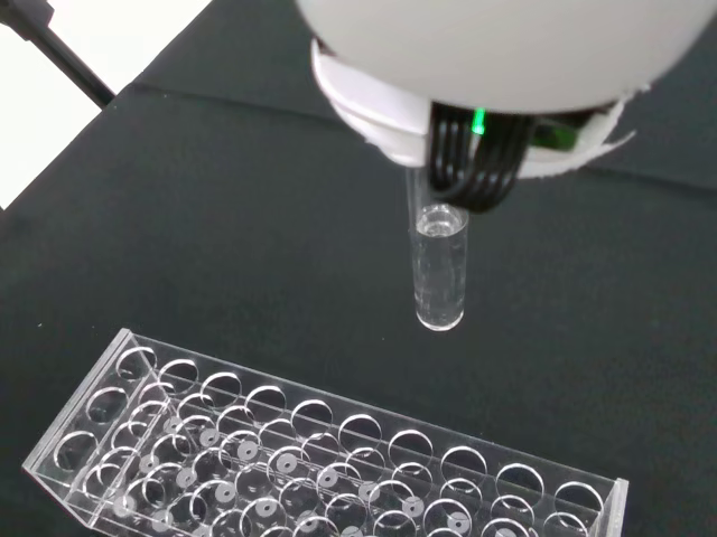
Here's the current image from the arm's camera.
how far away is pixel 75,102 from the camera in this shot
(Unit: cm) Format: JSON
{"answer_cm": 64.4}

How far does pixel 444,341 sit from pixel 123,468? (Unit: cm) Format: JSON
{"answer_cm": 19.6}

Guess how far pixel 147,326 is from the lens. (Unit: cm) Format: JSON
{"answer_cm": 44.2}

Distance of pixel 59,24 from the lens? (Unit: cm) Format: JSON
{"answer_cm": 61.4}

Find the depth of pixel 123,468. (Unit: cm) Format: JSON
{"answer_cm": 37.2}

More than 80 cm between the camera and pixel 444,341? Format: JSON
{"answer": false}

